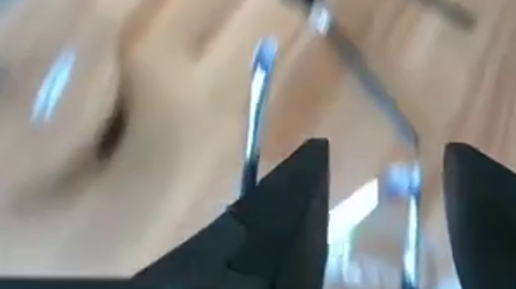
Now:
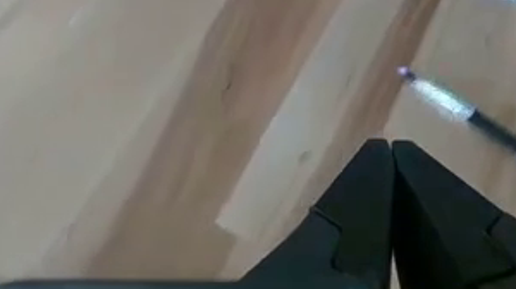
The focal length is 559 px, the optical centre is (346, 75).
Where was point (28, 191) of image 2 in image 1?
out of view
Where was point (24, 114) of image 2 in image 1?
out of view
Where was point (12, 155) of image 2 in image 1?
out of view
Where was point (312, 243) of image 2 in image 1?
on the gripper
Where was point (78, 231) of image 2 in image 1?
out of view
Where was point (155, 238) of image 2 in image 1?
out of view
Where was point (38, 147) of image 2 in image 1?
out of view
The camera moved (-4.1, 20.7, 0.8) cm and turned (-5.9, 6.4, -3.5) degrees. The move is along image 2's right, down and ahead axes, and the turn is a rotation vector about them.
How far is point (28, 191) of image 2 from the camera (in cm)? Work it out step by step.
Same point in image 1: out of view, so can't triangulate
Depth ≈ 19.8 cm
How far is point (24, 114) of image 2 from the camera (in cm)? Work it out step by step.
Same point in image 1: out of view, so can't triangulate
Depth ≈ 20.8 cm
